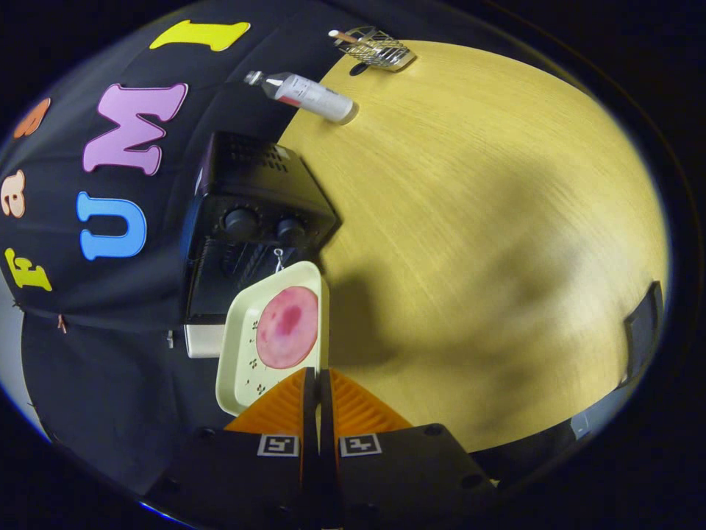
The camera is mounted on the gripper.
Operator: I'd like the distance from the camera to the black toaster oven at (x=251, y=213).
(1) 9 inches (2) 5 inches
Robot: 1
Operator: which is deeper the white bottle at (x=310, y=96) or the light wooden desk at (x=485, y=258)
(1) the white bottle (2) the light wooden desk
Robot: 1
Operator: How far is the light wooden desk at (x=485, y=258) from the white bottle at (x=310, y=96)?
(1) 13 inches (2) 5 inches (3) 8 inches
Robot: 1
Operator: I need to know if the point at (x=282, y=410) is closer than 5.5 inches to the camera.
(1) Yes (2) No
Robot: 1
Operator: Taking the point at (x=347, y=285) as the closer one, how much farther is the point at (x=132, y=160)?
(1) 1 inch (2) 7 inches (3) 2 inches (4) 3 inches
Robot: 4
